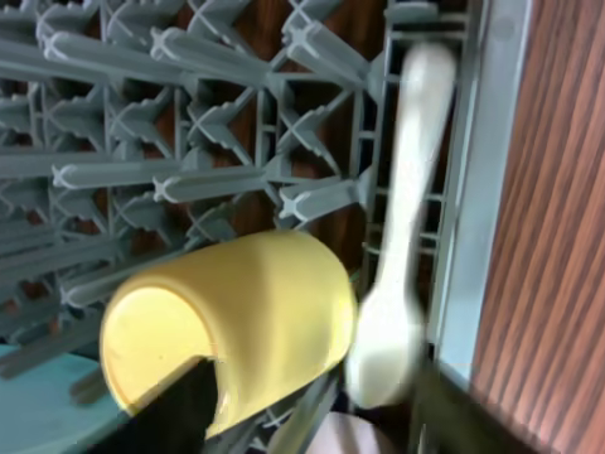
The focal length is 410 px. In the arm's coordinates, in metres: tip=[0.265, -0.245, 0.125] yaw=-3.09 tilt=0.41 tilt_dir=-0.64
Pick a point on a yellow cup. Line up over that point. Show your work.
Yellow cup: pixel (257, 317)
Where the gripper would land: (386, 265)
Gap right in the picture: about -0.028 m
Gap up in the picture: about -0.001 m
Picture right, in the arm's axes = (cos(yaw), sin(yaw)) = (cos(-3.09), sin(-3.09)) = (-0.999, -0.052)
Picture up, in the arm's axes = (-sin(yaw), cos(yaw)) = (0.052, -0.999)
Move = gap right * picture right + gap up * picture up = -0.028 * (-0.999, -0.052) + (-0.001) * (0.052, -0.999) = (0.028, 0.002) m
New position = tip + move = (0.265, -0.245) + (0.028, 0.002) = (0.293, -0.243) m
Length of the move = sqrt(0.028^2 + 0.002^2) = 0.028 m
Already lined up (within 0.02 m)? 0.028 >= 0.02, so no
